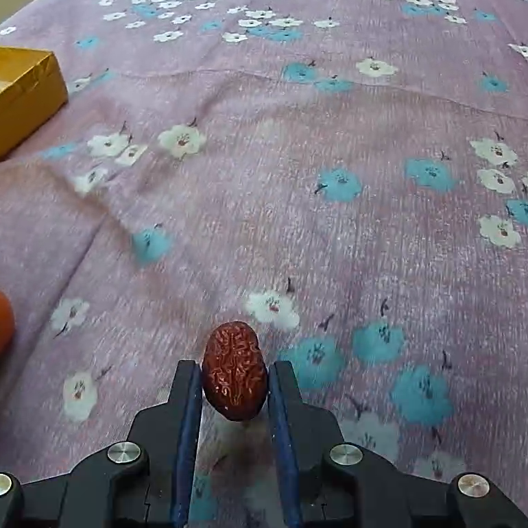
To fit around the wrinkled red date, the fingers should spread 1.8 centimeters.
